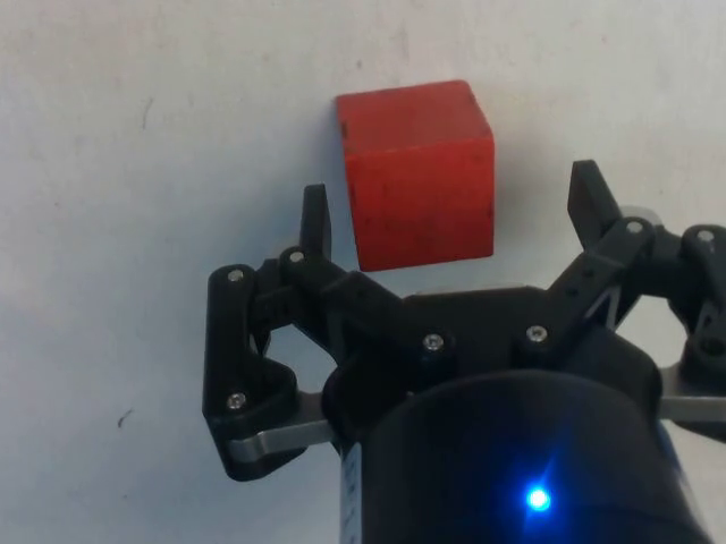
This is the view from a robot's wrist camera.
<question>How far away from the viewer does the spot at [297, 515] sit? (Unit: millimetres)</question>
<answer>423</answer>
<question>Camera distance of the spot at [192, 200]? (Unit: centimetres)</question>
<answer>28.2</answer>
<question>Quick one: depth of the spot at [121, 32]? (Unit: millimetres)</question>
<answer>240</answer>
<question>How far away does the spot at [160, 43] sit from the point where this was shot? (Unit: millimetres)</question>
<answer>243</answer>
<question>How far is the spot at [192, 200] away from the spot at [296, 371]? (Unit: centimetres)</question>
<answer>10.8</answer>
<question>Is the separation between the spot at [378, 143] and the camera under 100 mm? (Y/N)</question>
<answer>N</answer>
